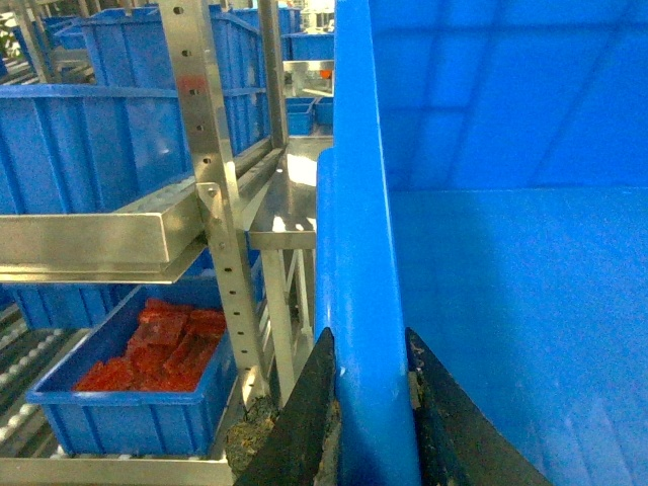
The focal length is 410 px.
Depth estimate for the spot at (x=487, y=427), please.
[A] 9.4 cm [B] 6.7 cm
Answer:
B
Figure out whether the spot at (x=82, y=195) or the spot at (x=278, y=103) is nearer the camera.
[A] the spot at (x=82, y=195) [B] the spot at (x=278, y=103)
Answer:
A
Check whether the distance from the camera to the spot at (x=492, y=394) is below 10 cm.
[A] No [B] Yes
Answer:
A
